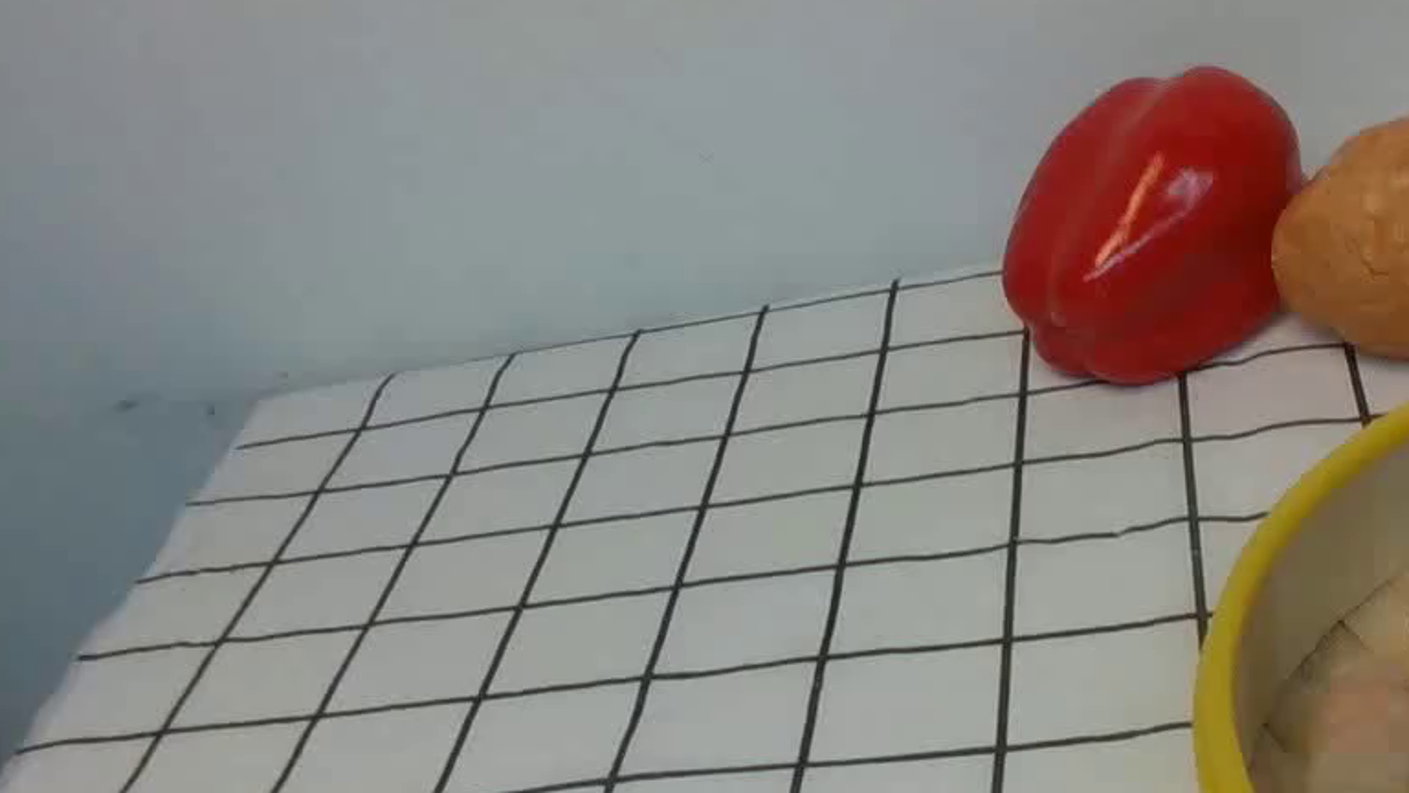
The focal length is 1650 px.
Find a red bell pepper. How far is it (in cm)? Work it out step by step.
Position in the image: (1165, 178)
Endpoints: (1122, 383), (1180, 74)
Apparent size = √((1180 − 1122)² + (383 − 74)²) = 314 px
Real size ≈ 8.8 cm
Distance = focal length × real size / apparent size = 1650 × 8.8 / 314 = 46.2 cm
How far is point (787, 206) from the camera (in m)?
0.566
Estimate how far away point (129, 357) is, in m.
0.613
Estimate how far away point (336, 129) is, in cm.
55.8
